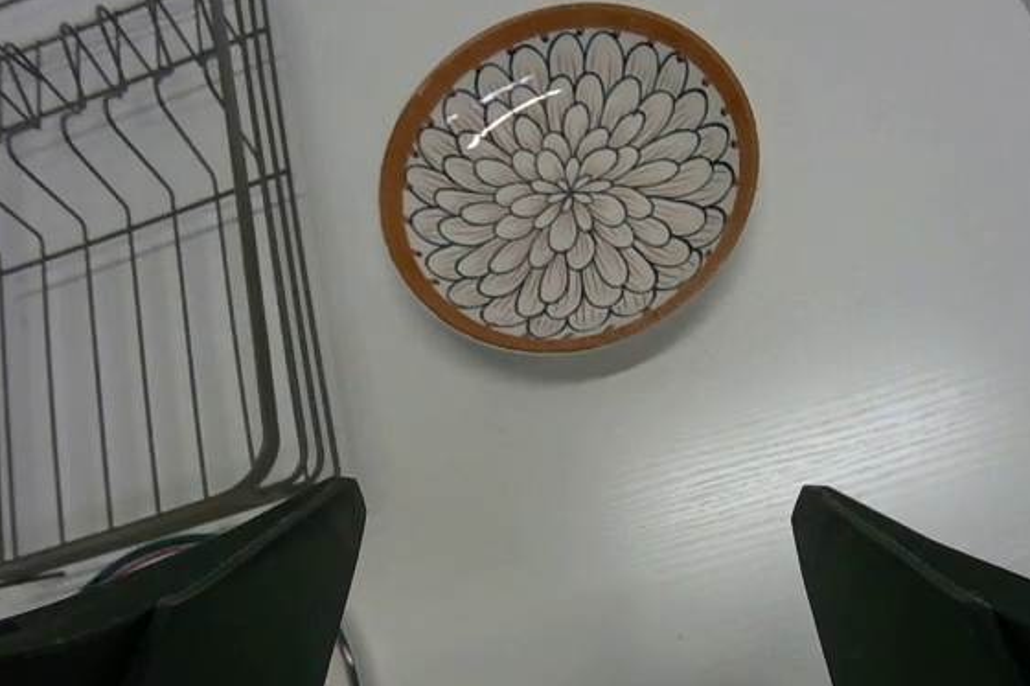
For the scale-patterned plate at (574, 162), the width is 0.200 m.
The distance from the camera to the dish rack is 0.422 m.
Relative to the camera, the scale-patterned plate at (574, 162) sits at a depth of 0.409 m.
